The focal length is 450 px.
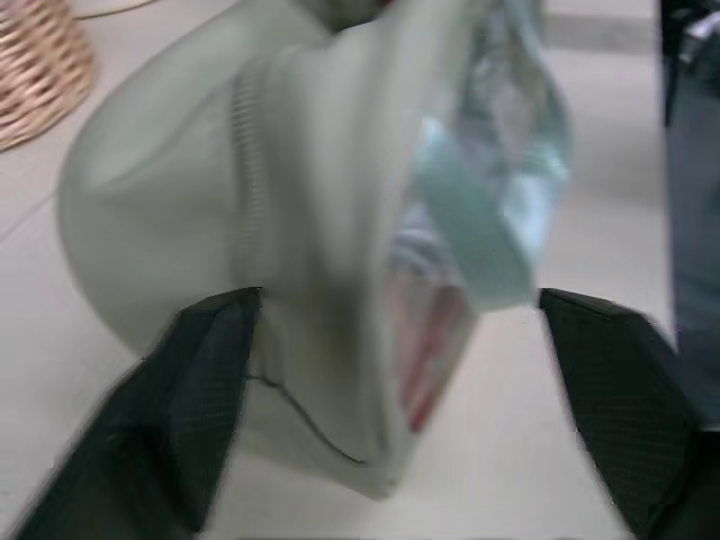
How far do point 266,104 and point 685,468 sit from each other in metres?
0.097

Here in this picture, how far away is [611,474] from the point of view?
2.96 inches

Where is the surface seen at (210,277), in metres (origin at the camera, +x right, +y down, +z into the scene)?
(-0.037, 0.001, 0.107)

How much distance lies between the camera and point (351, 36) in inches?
3.72

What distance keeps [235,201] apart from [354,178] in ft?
0.104

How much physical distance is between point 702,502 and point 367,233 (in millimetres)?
64

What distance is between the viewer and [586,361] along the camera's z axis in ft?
0.276

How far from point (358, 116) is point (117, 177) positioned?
0.204ft

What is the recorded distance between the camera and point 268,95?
9.4 centimetres

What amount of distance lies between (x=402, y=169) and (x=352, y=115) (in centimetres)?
1.5

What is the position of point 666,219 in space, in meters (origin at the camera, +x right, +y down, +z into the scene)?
(0.188, -0.034, 0.270)

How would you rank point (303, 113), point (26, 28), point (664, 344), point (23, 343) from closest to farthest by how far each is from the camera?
point (664, 344)
point (303, 113)
point (23, 343)
point (26, 28)

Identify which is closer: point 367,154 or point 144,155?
point 367,154

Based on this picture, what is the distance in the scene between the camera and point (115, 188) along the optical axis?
106mm

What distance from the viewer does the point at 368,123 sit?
0.086m

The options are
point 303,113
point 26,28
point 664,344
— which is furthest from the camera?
point 26,28

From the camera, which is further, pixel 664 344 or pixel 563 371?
pixel 563 371

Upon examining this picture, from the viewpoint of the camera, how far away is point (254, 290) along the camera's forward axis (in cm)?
10.0

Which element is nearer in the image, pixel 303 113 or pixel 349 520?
pixel 303 113

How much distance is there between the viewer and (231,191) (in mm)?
100

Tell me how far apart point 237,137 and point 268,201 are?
0.64 inches

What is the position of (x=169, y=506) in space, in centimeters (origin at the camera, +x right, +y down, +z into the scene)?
(-2.8, 3.4, 6.5)

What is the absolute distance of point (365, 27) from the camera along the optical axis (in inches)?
3.79
